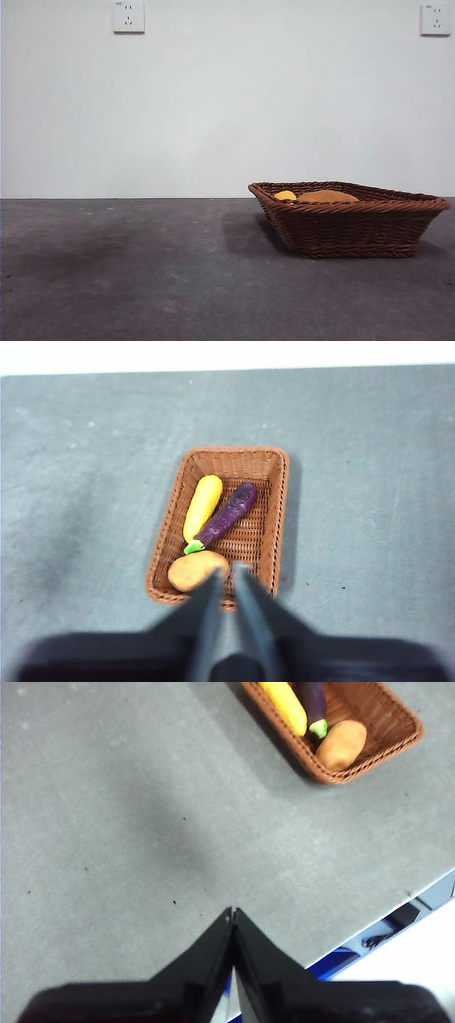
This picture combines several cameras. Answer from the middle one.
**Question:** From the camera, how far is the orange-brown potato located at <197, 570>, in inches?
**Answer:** 18.1

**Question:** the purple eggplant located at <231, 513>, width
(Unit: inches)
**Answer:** 1.3

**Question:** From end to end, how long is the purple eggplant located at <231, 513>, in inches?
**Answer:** 5.9

